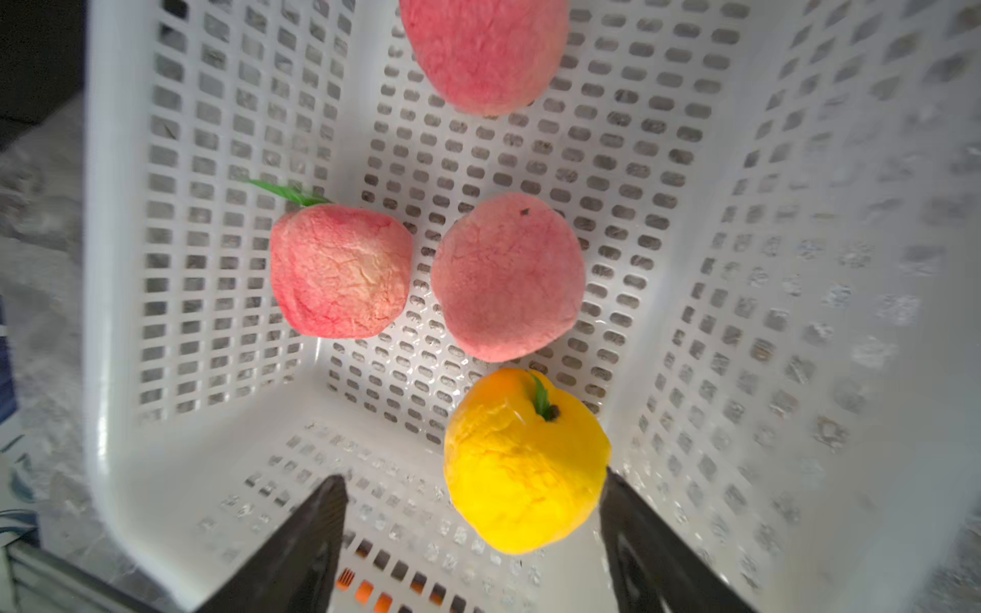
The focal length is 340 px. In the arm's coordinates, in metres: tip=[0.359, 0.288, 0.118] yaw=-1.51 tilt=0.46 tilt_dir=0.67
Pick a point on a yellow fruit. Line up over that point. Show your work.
Yellow fruit: pixel (526, 462)
Where the gripper would land: (508, 424)
Gap right in the picture ≈ 0.007 m
Gap up in the picture ≈ -0.012 m
Picture right, in the arm's axes = (cos(yaw), sin(yaw)) = (cos(-1.51), sin(-1.51)) = (0.061, -0.998)
Picture up, in the arm's axes = (-sin(yaw), cos(yaw)) = (0.998, 0.061)
Move = gap right · picture right + gap up · picture up = 0.007 · (0.061, -0.998) + (-0.012) · (0.998, 0.061) = (-0.012, -0.008) m
New position = tip + move = (0.359, 0.288) + (-0.012, -0.008) = (0.347, 0.280) m
Distance to move = √((-0.012)² + (-0.008)²) = 0.014 m
Already lined up (within 0.02 m)? 0.014 < 0.02, so yes
